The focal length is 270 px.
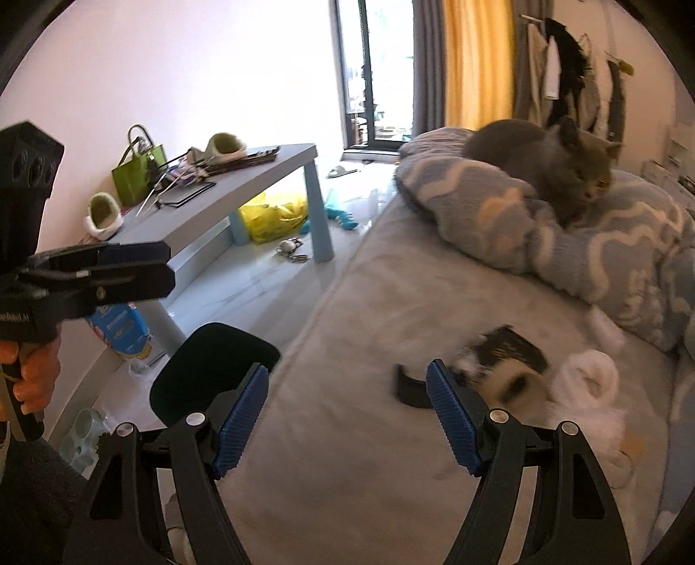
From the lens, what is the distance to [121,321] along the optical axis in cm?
60.7

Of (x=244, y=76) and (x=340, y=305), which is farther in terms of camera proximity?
(x=244, y=76)

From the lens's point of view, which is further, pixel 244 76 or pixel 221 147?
pixel 244 76

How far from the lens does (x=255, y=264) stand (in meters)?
1.082

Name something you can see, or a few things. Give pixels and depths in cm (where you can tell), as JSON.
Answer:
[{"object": "wrapper", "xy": [516, 347], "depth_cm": 17.7}, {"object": "pet bowl", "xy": [82, 434]}]

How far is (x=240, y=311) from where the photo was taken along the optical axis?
2.915ft

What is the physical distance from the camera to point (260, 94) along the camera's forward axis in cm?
109.6

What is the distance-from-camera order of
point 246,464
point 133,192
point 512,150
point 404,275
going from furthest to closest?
point 133,192 → point 512,150 → point 404,275 → point 246,464

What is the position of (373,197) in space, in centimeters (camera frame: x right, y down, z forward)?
(15.7, -56.0, 148.3)

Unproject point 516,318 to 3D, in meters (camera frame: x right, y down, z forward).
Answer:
(0.170, 0.025, 0.228)

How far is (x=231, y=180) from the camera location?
1.891 ft

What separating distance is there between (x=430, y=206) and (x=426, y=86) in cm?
174.2

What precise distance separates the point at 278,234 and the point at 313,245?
10.60 inches

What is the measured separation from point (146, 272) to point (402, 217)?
0.351m

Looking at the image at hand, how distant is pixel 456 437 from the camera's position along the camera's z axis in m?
0.076

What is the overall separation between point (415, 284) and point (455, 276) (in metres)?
0.049

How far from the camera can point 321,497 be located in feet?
0.412

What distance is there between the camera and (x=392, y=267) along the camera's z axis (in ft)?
0.933
